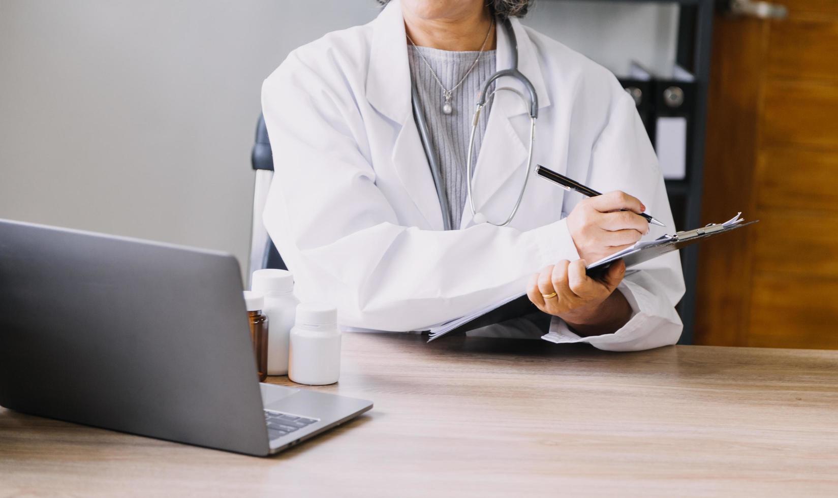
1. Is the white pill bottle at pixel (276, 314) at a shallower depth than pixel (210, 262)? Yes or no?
No.
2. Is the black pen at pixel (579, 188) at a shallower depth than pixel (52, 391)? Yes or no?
No.
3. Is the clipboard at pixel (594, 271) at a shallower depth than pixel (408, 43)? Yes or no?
Yes.
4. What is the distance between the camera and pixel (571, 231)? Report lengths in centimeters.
118.0 centimeters.
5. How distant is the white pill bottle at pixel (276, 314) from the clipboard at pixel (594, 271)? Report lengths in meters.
0.295 meters.
